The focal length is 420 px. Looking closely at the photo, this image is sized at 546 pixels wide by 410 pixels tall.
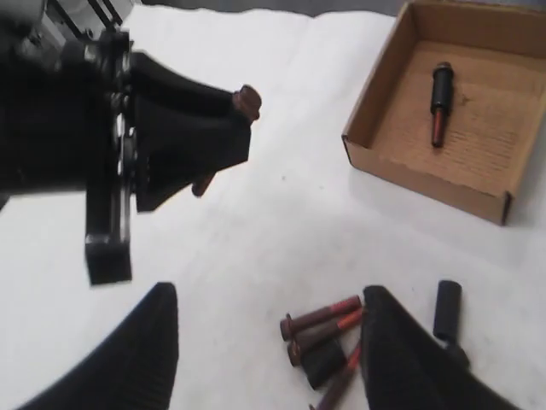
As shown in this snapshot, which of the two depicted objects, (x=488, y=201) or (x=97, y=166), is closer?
(x=97, y=166)

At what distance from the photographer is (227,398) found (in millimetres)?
330

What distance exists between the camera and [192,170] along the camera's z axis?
0.735 ft

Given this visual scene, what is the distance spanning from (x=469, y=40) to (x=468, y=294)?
22.9 centimetres

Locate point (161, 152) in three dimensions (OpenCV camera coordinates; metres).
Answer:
(-0.061, -0.016, 0.210)

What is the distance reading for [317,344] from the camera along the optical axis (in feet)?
1.047

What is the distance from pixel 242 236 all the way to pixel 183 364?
0.399 ft

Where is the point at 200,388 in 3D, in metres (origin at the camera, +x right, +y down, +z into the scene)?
(-0.069, 0.164, 0.342)

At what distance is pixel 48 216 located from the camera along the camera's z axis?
52.4cm

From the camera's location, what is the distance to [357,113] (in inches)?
14.92

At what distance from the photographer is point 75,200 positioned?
524mm

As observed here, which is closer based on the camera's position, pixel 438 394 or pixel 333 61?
pixel 438 394

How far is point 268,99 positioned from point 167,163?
0.962 ft

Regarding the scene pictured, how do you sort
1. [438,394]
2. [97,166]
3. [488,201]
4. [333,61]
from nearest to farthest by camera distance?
[438,394]
[97,166]
[488,201]
[333,61]

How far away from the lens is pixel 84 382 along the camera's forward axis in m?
0.076

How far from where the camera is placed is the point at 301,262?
36.9 centimetres

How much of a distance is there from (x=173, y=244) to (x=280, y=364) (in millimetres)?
169

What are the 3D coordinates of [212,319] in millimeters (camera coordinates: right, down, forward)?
(-64, 118, 370)

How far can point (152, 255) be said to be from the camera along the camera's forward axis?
1.418ft

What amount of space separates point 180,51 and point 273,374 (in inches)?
18.08

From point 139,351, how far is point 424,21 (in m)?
0.398

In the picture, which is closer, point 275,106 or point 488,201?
point 488,201

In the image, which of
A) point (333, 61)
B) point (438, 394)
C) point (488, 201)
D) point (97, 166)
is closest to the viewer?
point (438, 394)
